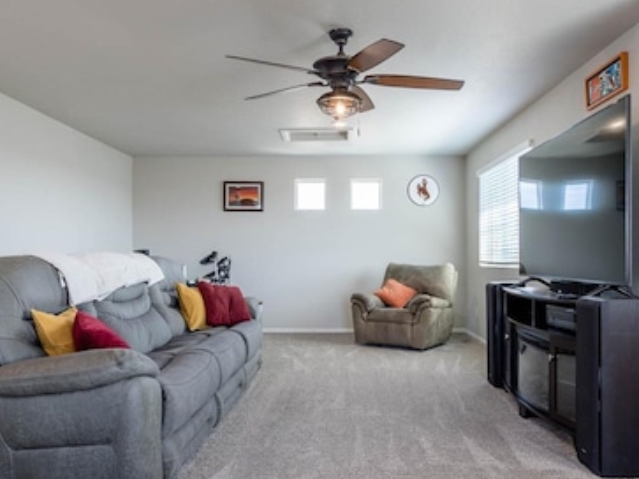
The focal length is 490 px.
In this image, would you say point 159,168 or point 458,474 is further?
point 159,168

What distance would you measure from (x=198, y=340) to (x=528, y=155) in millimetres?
2698

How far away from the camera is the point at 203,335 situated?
12.0 feet

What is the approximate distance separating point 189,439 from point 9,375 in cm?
85

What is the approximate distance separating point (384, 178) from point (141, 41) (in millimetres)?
4146

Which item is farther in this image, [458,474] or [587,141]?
[587,141]

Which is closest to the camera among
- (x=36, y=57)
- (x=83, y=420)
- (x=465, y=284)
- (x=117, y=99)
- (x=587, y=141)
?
(x=83, y=420)

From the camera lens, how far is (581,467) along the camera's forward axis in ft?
7.56

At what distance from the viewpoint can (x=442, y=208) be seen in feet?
22.3

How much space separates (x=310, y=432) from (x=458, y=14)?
261 cm

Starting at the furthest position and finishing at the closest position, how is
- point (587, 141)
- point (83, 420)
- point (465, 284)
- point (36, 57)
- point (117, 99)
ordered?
point (465, 284) > point (117, 99) > point (36, 57) > point (587, 141) > point (83, 420)

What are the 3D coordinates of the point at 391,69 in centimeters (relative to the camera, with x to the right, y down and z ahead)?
(56, -128, 382)

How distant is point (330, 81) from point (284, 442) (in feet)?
7.43

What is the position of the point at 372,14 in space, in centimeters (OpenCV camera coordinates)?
(31, -128, 293)

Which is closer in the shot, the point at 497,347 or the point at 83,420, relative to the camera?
the point at 83,420

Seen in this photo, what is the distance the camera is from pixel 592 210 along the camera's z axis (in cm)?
277

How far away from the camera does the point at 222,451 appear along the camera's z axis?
8.42 feet

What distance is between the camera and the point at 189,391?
229 cm

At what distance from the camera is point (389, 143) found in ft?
20.2

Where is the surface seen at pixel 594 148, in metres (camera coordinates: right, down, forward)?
(1.56, -0.50, 2.76)

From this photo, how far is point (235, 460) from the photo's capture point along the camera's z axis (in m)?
2.45

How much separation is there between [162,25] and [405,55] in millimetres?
1617

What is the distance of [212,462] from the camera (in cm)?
243
